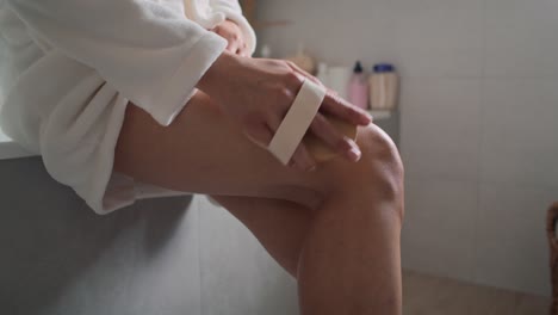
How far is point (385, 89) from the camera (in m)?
1.554
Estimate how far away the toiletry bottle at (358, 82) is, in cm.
160.2
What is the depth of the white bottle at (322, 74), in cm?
169.5
